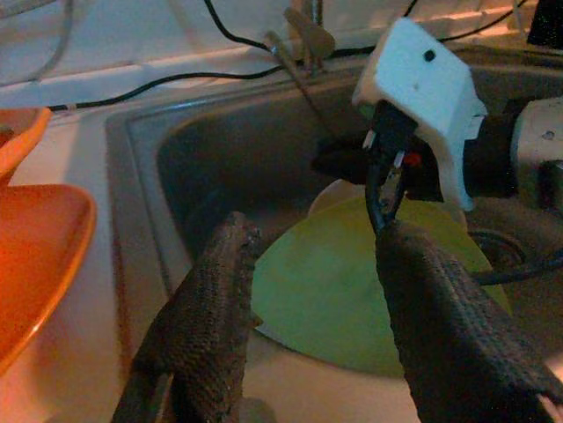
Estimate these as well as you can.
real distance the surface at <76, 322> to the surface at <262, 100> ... 32.4 centimetres
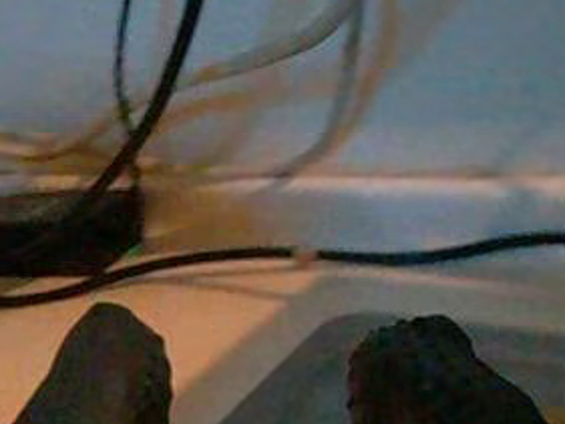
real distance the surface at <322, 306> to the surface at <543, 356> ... 9.5 centimetres
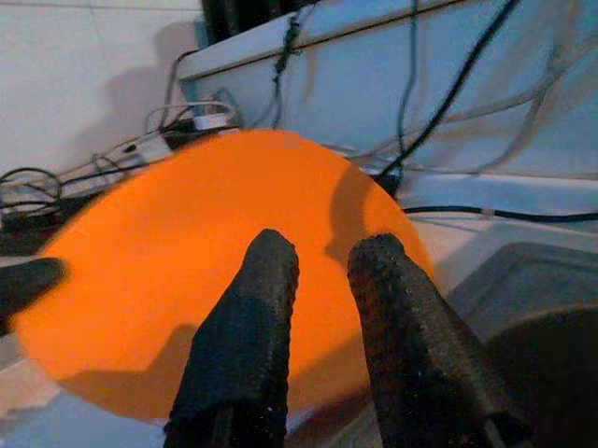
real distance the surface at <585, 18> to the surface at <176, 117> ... 57.1 centimetres
